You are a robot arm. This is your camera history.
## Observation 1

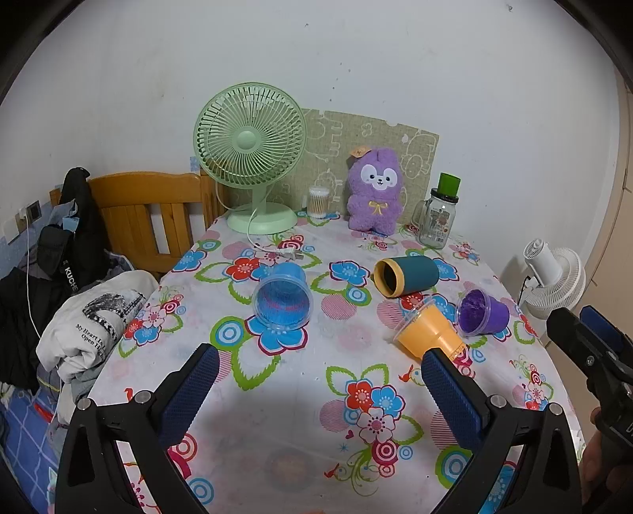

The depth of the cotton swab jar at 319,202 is 23.6 in.
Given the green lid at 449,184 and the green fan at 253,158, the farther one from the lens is the green lid.
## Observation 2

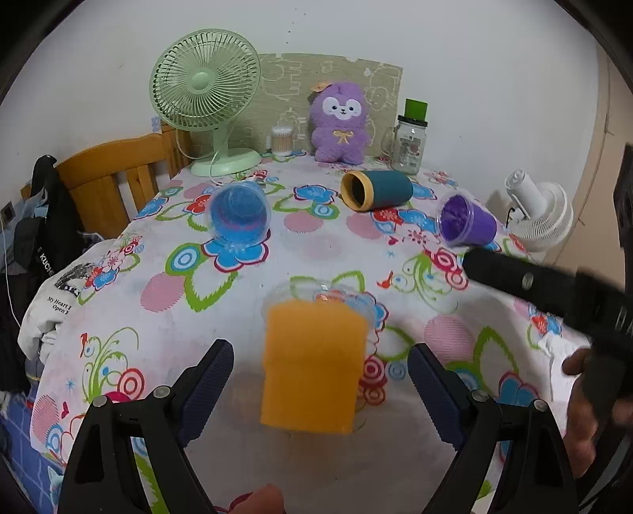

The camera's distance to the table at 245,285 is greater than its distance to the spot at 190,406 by 6.6 in.
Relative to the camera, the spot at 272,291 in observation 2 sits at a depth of 9.0 in.
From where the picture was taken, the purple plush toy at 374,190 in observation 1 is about 21.1 in away.
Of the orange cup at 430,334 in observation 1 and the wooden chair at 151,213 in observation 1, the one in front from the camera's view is the orange cup.
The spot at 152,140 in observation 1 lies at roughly 20.5 in from the camera.
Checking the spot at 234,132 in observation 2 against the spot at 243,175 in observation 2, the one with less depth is the spot at 243,175 in observation 2.
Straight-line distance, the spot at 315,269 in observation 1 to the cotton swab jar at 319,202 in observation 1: 9.6 in.
